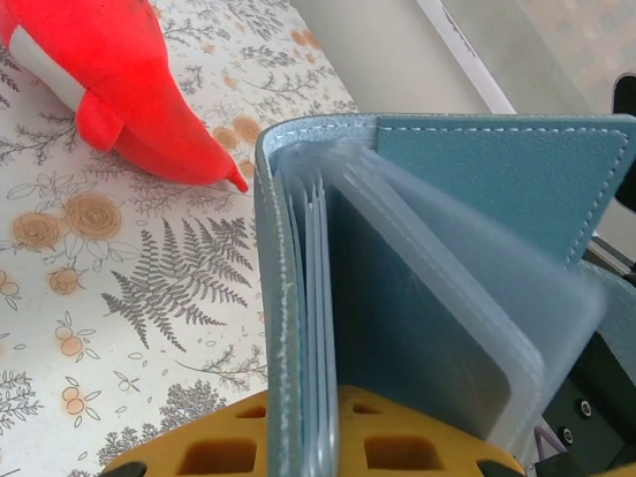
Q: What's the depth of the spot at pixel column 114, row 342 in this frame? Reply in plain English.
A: From where the picture was taken, the spot at pixel column 114, row 342 is about 29.7 centimetres away.
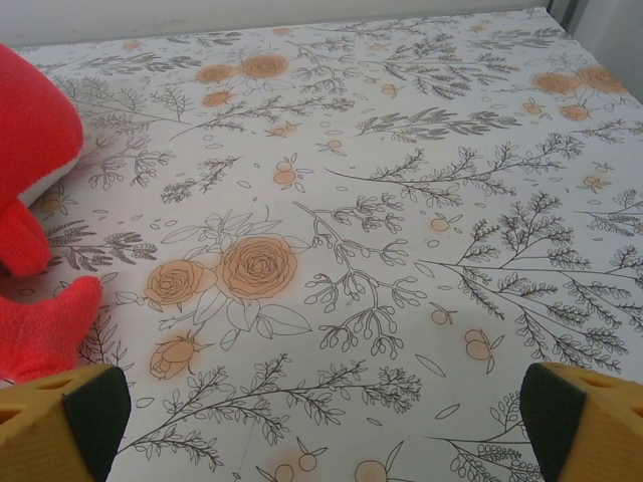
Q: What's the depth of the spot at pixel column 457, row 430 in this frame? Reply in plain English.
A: From where the picture was taken, the spot at pixel column 457, row 430 is about 14.7 centimetres away.
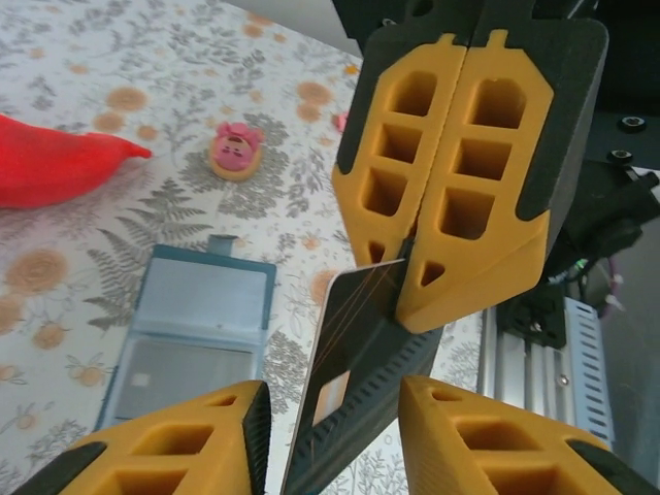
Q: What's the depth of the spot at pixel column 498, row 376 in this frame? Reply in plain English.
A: From where the picture was taken, the spot at pixel column 498, row 376 is about 36.4 centimetres away.
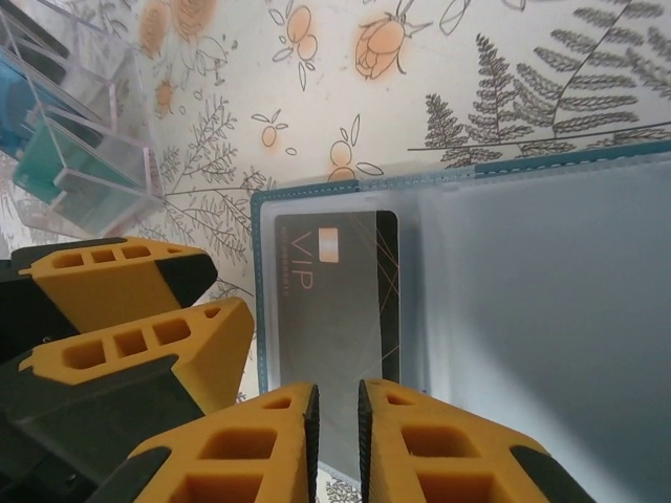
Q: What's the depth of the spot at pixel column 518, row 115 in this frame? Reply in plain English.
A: From where the picture was taken, the spot at pixel column 518, row 115 is about 10.4 centimetres away.
